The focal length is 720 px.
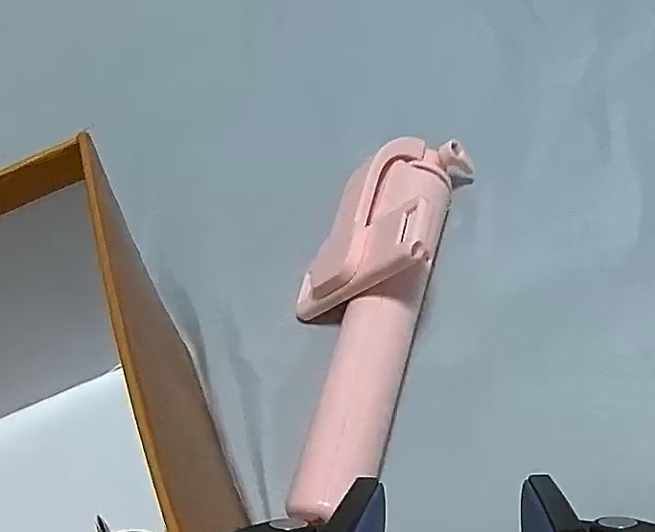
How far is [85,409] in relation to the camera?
0.918ft

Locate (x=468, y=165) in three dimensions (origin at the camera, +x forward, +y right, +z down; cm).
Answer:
(32.4, 6.4, -4.7)

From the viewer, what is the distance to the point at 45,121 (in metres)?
0.420

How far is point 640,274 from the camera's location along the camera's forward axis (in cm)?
28.9

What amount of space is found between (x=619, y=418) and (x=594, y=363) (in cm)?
2.5

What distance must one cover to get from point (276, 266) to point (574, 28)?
25.1 cm

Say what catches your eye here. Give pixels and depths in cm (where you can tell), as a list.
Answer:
- grey bed sheet (552, 20): 42.3 cm
- pink selfie stick (375, 322): 26.3 cm
- orange box (140, 298)

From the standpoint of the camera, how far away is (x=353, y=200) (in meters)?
0.287

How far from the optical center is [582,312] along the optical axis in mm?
281

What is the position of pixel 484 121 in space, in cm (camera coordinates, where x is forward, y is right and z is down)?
(36.4, 8.0, -7.6)

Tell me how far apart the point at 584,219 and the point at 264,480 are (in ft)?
0.598

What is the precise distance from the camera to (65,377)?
0.926 ft

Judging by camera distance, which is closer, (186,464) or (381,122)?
(186,464)

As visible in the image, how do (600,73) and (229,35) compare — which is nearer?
(600,73)

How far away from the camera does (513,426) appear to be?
0.253 m

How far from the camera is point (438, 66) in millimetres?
400

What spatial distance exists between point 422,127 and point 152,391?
24.3 cm

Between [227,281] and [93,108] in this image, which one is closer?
[227,281]
